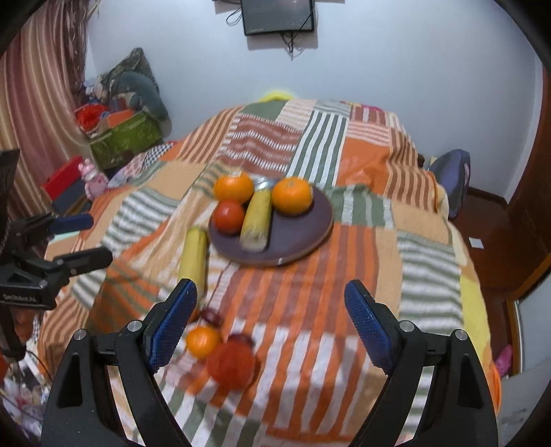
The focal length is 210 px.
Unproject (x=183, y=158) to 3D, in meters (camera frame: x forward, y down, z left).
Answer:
(0.495, -0.179, 0.221)

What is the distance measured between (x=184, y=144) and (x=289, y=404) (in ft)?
1.978

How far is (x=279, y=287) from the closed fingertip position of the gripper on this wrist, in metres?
0.115

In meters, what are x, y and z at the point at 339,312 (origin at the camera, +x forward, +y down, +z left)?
(0.214, 0.093, -0.077)

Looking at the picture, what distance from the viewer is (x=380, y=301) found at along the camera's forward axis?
0.214m

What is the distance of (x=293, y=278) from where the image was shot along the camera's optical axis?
244 mm

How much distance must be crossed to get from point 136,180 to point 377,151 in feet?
1.905

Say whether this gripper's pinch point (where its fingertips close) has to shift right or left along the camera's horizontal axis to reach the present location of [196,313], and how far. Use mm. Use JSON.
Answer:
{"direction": "left", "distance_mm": 82}

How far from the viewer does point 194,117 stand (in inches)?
53.28

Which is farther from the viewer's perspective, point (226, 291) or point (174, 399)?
point (226, 291)

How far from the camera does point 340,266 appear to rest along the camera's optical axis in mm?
245

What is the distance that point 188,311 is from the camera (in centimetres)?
9.4

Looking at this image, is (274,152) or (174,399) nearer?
(174,399)

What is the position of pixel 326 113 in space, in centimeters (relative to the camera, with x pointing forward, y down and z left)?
(53.0, -32.7, -16.3)

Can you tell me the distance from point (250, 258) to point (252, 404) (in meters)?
0.176

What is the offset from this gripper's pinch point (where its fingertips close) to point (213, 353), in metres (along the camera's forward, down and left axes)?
(0.027, 0.072, 0.049)

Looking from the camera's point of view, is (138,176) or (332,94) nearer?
(138,176)

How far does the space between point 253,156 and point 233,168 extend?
55 millimetres

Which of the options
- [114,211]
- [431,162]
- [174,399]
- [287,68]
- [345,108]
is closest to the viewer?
[174,399]

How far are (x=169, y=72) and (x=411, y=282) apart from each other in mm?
1714

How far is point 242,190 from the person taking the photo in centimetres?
32.0

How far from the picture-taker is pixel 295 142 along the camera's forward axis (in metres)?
0.477

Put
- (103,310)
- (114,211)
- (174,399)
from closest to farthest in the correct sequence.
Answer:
(174,399), (103,310), (114,211)

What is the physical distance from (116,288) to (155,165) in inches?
14.85

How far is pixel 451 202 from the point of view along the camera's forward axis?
935 millimetres

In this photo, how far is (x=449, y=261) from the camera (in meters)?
0.234

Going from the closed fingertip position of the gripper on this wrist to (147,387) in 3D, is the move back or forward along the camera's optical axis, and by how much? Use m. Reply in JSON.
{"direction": "back", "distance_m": 0.089}
